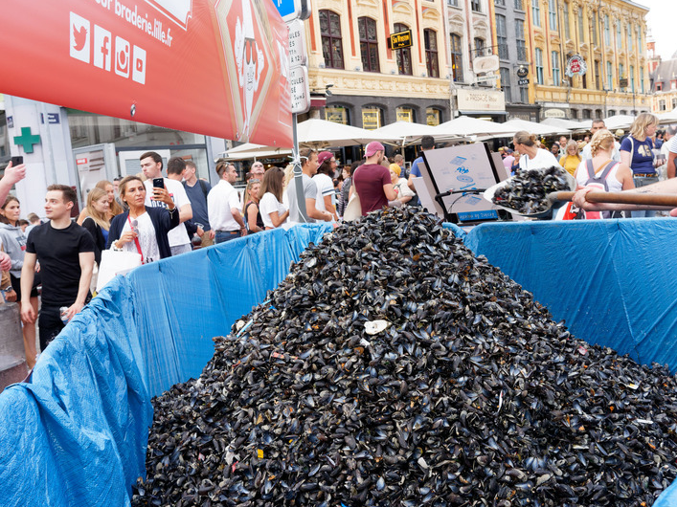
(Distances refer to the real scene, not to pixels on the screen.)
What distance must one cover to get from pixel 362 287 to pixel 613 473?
142 cm

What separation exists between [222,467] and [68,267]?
264cm

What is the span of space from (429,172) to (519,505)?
4552 mm

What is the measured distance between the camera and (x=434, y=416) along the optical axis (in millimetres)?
2504

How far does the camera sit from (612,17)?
4435 centimetres

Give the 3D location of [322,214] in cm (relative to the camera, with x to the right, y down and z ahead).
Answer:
(-19, -45, 712)

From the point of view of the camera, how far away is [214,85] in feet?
10.3

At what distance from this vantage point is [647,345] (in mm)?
4175

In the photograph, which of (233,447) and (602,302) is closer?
(233,447)

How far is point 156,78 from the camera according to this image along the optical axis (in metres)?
2.46

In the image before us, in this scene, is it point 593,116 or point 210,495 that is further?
point 593,116

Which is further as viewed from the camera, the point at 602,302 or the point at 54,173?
the point at 54,173

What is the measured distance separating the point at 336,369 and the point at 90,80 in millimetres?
1553

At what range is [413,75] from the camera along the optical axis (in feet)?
86.1

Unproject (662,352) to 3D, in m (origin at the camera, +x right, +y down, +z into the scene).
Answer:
(2.22, 0.68, 4.11)

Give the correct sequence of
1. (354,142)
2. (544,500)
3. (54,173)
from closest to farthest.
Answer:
(544,500)
(54,173)
(354,142)

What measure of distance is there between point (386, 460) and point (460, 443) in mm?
304

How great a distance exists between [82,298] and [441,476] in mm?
3168

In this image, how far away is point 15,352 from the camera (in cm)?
474

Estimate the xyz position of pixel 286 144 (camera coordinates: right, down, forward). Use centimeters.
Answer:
(-45, -96, 539)

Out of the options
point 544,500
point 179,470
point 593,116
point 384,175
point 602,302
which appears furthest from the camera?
point 593,116

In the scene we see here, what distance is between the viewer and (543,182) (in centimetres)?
391

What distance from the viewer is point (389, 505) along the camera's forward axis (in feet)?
7.71
